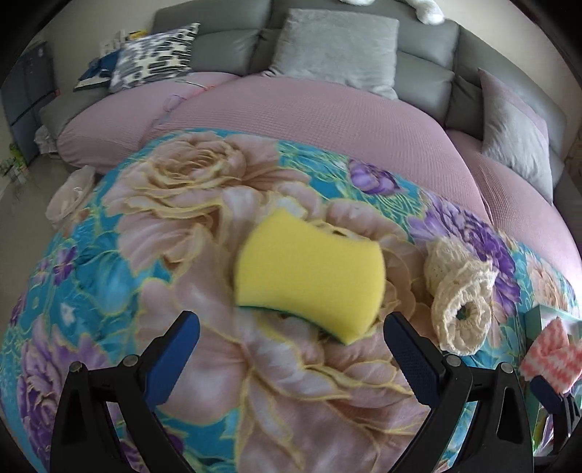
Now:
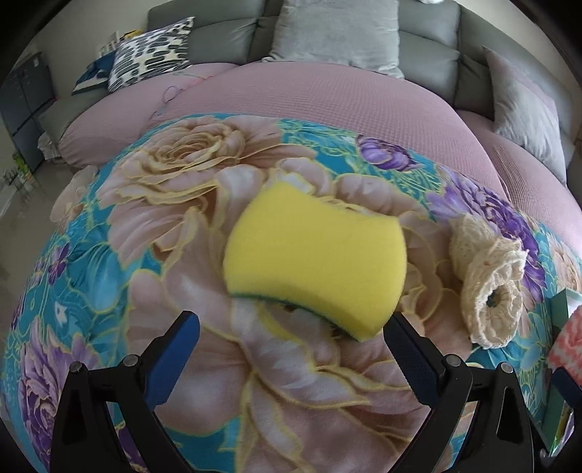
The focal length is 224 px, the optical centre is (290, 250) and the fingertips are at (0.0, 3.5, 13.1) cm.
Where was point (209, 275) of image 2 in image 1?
[215, 287]
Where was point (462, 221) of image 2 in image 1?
[436, 245]
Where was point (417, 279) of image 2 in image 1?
[393, 294]
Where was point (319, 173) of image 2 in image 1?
[311, 198]
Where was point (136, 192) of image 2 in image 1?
[144, 204]
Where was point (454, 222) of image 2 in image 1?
[430, 245]
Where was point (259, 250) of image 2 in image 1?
[261, 268]
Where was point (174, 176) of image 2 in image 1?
[180, 192]
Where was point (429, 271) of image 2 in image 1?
[404, 287]
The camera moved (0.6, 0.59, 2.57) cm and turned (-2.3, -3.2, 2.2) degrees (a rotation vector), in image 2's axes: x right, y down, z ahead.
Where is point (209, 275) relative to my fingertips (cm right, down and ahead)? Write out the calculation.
Same point in image 1: (215, 287)
Lens distortion: small
Corrected for the turn = (215, 287) rotated by (2.3, 3.2, -2.2) degrees = (230, 280)
Shift in x = 230 - 209 = 21 px
Pixels from centre = 230 - 290 = -60 px
Depth = (focal length * move right - pixels from centre * move ahead) / shift = (224 * 0.6 - (-60) * 2.57) / 21 = (134.4 - (-154.2)) / 21 = 288.6 / 21 = 13.7 cm
Right of the camera: about -5.2 cm
Down from the camera: about 1.6 cm
From the fingertips = (right, down, depth) - fingertips = (-5.2, 1.6, 13.7) - (0.0, 3.5, 13.1) = (-5.2, -1.9, 0.6) cm
Between the fingers? no
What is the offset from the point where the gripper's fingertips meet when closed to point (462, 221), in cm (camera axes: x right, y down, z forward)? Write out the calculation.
Same point in image 1: (436, 245)
Lens distortion: too large to triangulate
Depth by eye: about 13.6 cm
Right of the camera: about 13.5 cm
Down from the camera: about -2.2 cm
From the fingertips = (right, down, depth) - fingertips = (13.5, -2.2, 13.6) - (0.0, 3.5, 13.1) = (13.5, -5.7, 0.5) cm
Between the fingers? no
